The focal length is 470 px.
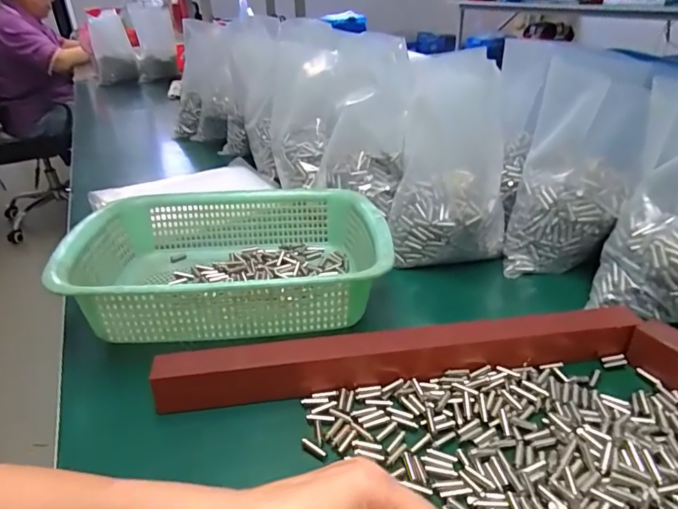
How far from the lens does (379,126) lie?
57.2 cm

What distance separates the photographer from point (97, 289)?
1.169ft

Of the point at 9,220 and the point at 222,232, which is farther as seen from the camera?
the point at 9,220

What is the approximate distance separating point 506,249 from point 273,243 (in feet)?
0.92

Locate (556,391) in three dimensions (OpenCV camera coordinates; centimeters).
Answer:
(17.2, 10.9, 36.8)

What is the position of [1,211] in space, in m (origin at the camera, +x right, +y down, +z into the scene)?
(-1.699, -0.217, 2.339)

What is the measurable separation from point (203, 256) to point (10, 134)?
208.2 centimetres

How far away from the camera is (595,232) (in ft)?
1.59

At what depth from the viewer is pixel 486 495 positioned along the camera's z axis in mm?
293

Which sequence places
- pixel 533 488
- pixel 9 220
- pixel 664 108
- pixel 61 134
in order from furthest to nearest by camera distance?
pixel 9 220 → pixel 61 134 → pixel 664 108 → pixel 533 488

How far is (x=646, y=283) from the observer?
1.393 ft

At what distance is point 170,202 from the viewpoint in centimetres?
54.8

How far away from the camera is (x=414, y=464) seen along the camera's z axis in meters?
0.31

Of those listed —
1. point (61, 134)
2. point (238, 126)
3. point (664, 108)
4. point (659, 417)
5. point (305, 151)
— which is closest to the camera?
point (659, 417)

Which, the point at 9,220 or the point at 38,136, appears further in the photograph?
the point at 9,220

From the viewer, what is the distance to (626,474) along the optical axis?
29.6 centimetres

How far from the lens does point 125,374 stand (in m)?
0.42

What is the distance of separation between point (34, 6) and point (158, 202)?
1.85 m

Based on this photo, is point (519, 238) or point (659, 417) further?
point (519, 238)

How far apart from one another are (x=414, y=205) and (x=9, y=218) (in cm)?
255.5

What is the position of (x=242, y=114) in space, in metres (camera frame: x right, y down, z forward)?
(-0.177, -0.257, 0.852)

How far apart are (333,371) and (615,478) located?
0.21 meters

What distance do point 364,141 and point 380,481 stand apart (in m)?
0.44
